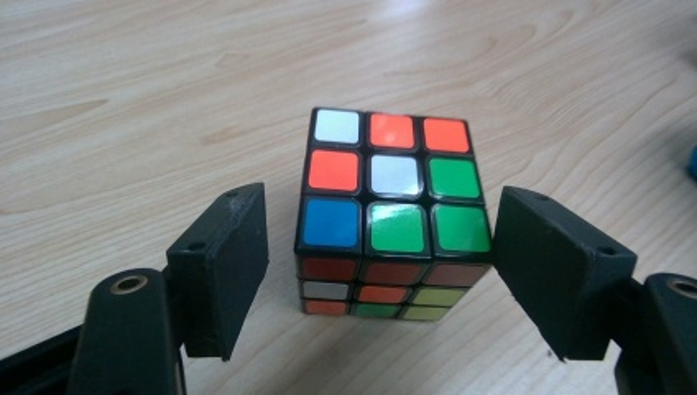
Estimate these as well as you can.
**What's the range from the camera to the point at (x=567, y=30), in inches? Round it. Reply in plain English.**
The distance from the camera to the point at (x=567, y=30) is 11 inches.

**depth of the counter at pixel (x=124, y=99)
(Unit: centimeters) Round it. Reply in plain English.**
In this image, the depth of the counter at pixel (x=124, y=99) is roughly 20 centimeters.

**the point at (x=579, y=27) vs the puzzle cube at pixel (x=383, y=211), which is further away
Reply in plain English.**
Comparing the point at (x=579, y=27) with the puzzle cube at pixel (x=383, y=211), the object at greater depth is the point at (x=579, y=27).

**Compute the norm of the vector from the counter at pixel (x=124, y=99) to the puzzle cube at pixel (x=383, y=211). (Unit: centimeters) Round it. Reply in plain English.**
The counter at pixel (x=124, y=99) and the puzzle cube at pixel (x=383, y=211) sit about 17 centimeters from each other.

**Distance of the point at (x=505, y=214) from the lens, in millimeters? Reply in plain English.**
The point at (x=505, y=214) is at a depth of 92 millimeters.

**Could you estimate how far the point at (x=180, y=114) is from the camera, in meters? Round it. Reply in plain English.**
The camera sees the point at (x=180, y=114) at a depth of 0.19 meters.

